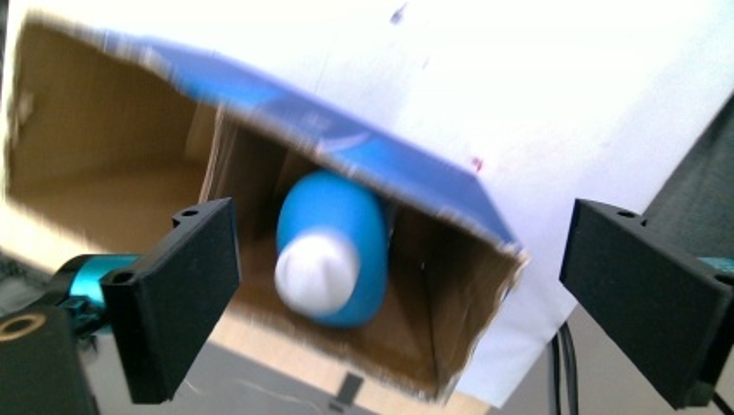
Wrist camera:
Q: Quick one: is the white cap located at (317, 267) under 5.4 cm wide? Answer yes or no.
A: yes
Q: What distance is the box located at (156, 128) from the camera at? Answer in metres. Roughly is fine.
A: 0.29 m
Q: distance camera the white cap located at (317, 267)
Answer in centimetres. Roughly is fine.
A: 14 cm
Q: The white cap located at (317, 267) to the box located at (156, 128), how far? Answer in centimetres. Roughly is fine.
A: 23 cm
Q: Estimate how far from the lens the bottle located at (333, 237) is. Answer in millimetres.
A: 148 mm
